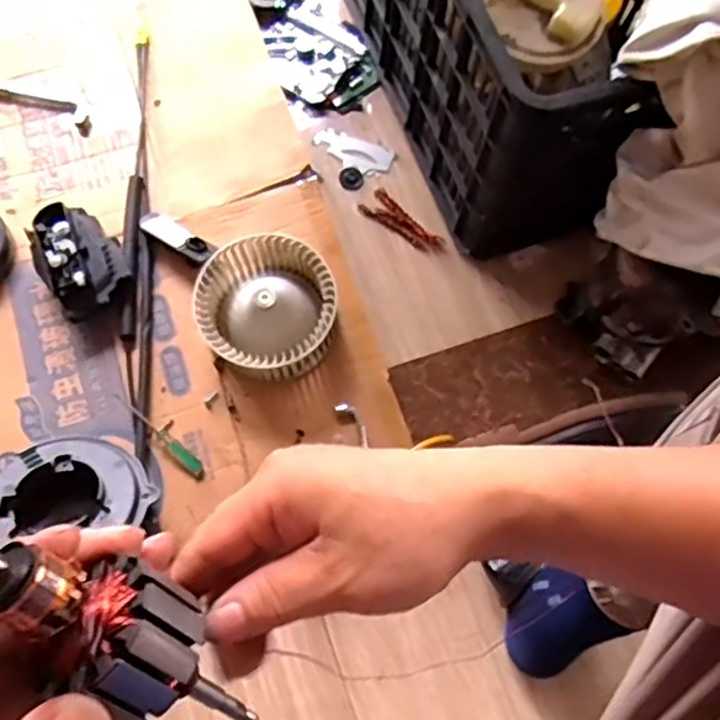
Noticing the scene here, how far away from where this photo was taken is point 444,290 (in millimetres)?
849

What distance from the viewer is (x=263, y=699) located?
0.69 m

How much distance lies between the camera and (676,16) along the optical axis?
1.830ft

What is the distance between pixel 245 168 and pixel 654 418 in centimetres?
53.6

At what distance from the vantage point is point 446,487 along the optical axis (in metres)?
0.27

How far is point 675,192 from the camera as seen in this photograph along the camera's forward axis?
2.081ft

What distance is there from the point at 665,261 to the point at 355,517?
19.57 inches

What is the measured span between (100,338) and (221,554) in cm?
57.4

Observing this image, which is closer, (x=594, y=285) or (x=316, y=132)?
(x=594, y=285)

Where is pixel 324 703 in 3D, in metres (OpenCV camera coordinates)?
(-0.034, 0.331, 0.692)

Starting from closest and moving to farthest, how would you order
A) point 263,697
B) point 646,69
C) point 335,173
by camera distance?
1. point 646,69
2. point 263,697
3. point 335,173

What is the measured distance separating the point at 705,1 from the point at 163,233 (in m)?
0.56

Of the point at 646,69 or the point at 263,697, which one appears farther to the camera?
the point at 263,697

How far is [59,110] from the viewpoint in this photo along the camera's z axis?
0.90m

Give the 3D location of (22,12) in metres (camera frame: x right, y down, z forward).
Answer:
(-0.448, -0.461, 0.956)

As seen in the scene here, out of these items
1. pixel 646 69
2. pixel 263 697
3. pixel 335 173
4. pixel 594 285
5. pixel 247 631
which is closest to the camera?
pixel 247 631

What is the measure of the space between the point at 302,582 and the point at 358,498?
38mm

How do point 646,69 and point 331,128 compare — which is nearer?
point 646,69

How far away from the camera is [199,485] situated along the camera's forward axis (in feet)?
2.42

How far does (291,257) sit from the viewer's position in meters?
0.76

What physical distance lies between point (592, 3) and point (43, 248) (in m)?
0.59

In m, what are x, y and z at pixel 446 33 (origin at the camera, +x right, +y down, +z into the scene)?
(0.086, -0.323, 0.711)

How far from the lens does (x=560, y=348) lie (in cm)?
82.3
